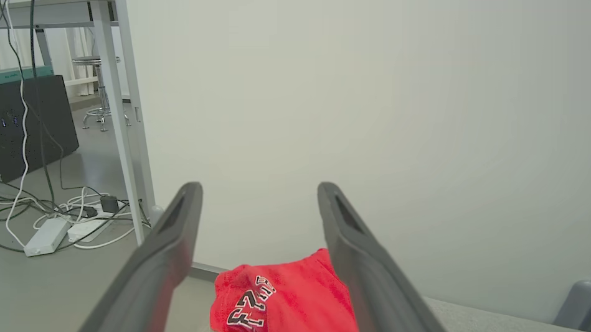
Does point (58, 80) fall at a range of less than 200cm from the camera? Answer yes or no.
yes
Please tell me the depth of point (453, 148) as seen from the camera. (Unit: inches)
22.7in
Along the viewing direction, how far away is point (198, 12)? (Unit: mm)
580mm
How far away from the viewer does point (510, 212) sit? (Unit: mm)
595mm
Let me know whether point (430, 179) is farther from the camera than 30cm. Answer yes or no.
yes
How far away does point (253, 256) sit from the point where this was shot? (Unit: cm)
77.7cm
